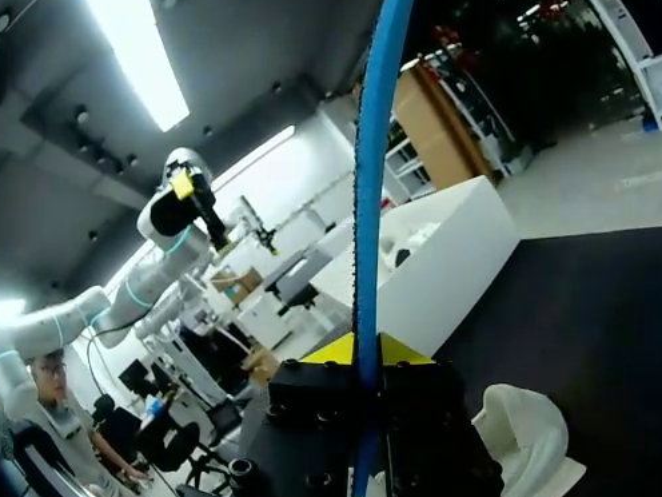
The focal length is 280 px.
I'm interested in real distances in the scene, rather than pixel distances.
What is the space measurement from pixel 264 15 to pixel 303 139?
8.650ft

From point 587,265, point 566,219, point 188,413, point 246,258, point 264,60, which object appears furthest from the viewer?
point 246,258

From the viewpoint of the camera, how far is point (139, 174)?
3.649m

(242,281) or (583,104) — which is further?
(242,281)

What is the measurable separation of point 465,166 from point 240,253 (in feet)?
11.668

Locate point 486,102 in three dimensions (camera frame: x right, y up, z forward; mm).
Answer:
(1811, 1751, 2672)

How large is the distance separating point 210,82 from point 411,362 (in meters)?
4.201

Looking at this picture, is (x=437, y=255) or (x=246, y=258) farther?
(x=246, y=258)

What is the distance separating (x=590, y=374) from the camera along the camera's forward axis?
159 millimetres

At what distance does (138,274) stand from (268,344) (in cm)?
342.7

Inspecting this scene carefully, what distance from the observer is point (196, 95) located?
3.218m

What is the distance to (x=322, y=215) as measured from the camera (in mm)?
4988

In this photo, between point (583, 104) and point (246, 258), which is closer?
point (583, 104)

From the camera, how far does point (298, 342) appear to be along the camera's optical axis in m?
3.344

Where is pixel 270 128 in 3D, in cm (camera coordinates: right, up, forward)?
(-117.4, 217.5, 483.0)

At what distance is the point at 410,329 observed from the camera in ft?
1.197

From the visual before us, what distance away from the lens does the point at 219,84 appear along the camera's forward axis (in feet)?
11.086

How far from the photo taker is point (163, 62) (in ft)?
4.292

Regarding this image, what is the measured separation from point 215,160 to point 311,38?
266.6cm

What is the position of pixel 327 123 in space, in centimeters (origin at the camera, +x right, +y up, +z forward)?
(-11.3, 238.1, 506.4)

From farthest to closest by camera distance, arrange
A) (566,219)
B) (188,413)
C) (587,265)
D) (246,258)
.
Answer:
(246,258) > (188,413) > (566,219) > (587,265)

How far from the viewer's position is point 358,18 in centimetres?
299.6

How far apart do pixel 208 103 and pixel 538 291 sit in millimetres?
4570
